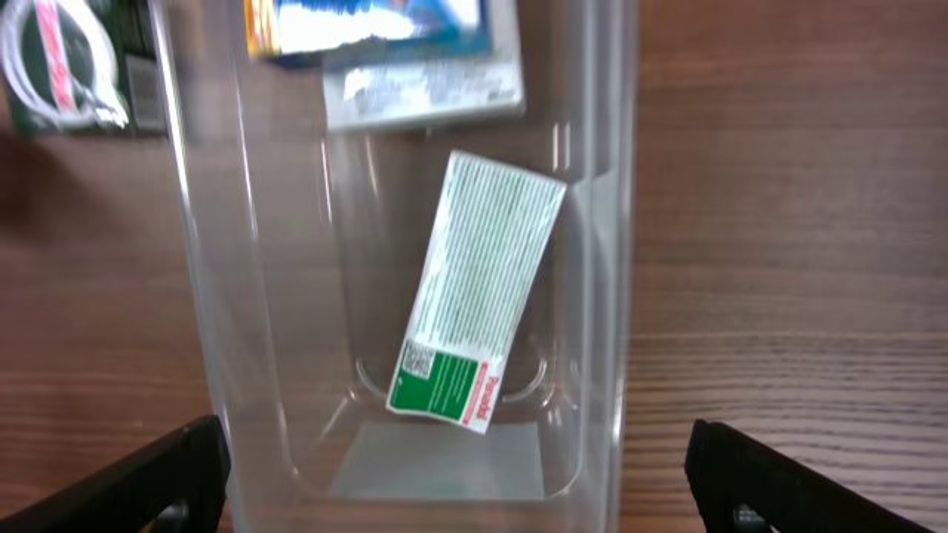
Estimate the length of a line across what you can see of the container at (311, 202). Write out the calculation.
Physical size ~ 22.8 cm
Opposite edges: (190, 266), (628, 266)
Size in pixels = 628 - 190 = 438 px
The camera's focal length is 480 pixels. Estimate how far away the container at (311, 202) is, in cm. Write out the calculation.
Distance from the camera = focal length * physical size / size in pixels = 480 * 22.8 / 438 = 25.0 cm
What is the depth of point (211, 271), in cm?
25.5
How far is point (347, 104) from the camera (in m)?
0.189
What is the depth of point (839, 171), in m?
0.219
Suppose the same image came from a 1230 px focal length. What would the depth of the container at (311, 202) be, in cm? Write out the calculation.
Distance from the camera = focal length * physical size / size in pixels = 1230 * 22.8 / 438 = 64.0 cm
